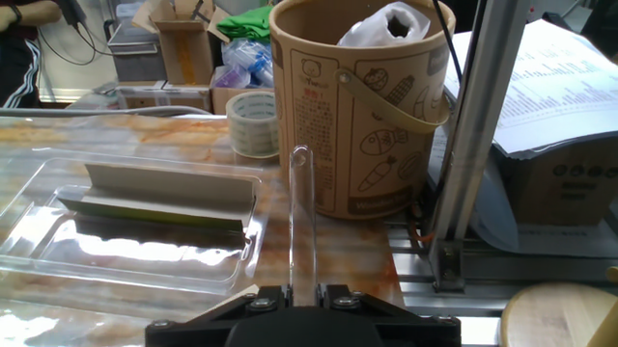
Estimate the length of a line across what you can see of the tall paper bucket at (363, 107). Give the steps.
Real size ≈ 19.3 cm
Edge pixels: (277, 109), (447, 109)
Apparent size = 447 − 277 = 170 px
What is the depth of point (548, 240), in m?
0.513
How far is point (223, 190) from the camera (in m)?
0.531
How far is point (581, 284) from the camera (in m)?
0.446
